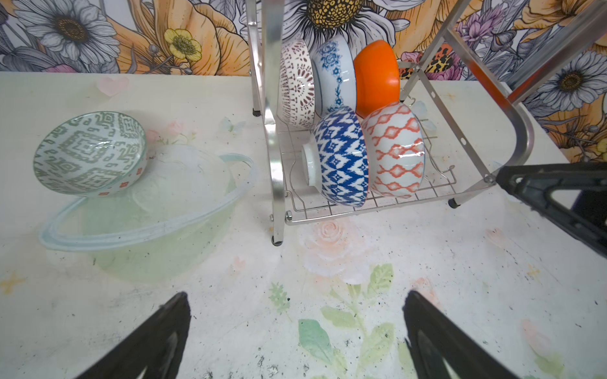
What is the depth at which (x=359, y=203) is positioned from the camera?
0.248 m

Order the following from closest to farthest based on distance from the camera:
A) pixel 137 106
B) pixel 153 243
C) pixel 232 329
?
pixel 232 329, pixel 153 243, pixel 137 106

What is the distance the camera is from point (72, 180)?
27.6 cm

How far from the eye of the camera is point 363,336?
279 millimetres

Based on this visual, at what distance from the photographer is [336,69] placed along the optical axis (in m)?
0.272

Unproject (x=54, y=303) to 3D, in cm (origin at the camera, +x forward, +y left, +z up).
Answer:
(24.1, 27.9, -11.9)

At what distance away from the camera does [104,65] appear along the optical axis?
40.2 centimetres

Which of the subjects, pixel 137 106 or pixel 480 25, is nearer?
pixel 137 106

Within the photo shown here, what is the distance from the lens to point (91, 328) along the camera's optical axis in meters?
0.238

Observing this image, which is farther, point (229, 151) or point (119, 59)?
point (119, 59)

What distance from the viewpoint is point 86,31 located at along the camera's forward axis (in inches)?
13.78

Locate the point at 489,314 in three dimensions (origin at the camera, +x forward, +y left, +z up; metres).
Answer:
(0.318, -0.258, -0.162)

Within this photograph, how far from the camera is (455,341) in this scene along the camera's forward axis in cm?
7.1

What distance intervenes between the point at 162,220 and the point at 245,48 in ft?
1.095

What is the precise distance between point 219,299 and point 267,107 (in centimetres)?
22.2

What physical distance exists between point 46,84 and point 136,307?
40.3 centimetres

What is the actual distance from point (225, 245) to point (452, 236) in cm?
35.1

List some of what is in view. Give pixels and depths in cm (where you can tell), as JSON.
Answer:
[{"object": "green bowl", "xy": [89, 152], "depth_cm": 30.0}, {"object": "table", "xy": [432, 263], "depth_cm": 33.6}, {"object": "rack", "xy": [274, 128], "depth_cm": 20.0}, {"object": "clear tub", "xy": [146, 226]}]
